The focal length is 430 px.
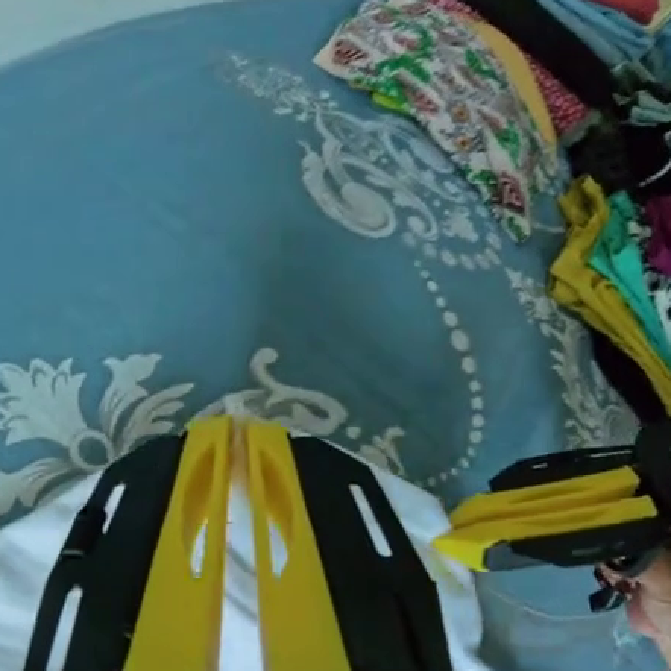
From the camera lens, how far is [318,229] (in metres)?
0.367

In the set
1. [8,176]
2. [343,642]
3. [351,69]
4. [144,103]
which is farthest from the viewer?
[351,69]

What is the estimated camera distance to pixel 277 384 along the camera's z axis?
285mm

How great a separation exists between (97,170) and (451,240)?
13.33 inches

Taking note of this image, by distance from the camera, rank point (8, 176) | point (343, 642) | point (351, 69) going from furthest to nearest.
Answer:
point (351, 69)
point (8, 176)
point (343, 642)

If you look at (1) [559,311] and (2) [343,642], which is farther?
(1) [559,311]

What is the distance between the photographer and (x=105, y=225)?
0.278 meters

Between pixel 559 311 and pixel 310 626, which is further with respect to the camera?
pixel 559 311

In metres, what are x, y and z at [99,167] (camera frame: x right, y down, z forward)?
(-0.176, -0.143, 0.298)

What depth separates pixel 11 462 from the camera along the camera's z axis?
0.184m

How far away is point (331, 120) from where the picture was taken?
0.458 metres

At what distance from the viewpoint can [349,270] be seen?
0.362 m

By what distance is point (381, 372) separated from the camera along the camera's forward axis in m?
0.331

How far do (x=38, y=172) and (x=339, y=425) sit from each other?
29.9 cm

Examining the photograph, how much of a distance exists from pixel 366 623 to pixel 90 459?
20.6 centimetres

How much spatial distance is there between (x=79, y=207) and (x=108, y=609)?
0.301 m

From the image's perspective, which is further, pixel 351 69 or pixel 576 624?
pixel 351 69

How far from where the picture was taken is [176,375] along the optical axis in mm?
254

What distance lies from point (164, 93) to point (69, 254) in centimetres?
21.4

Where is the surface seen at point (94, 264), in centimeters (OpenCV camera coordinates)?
(-15.8, -5.5, 26.1)

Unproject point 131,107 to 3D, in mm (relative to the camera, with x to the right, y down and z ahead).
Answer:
(-171, -220, 342)

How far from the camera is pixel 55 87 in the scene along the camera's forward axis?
31.7 cm

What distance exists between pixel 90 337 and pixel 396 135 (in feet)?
1.392
